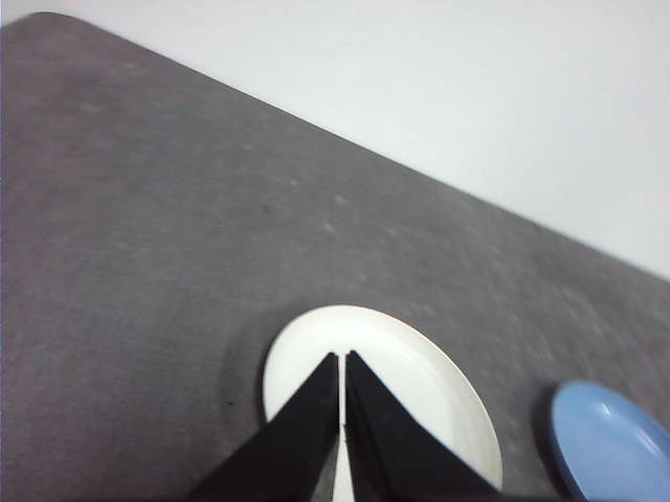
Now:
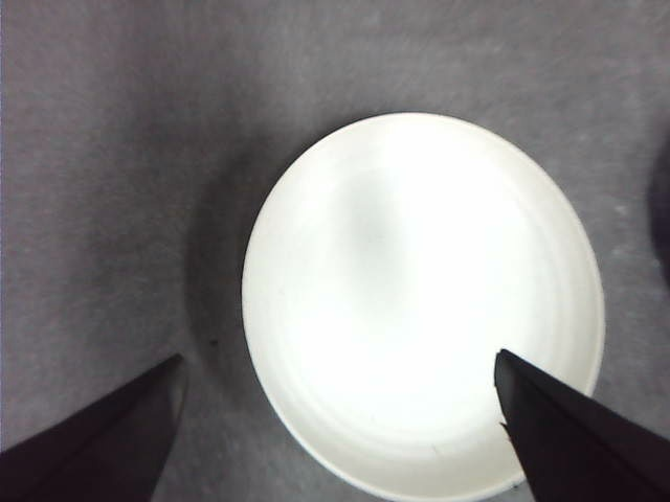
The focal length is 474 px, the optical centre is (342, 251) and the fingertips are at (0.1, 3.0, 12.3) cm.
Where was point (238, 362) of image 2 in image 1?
[242, 421]
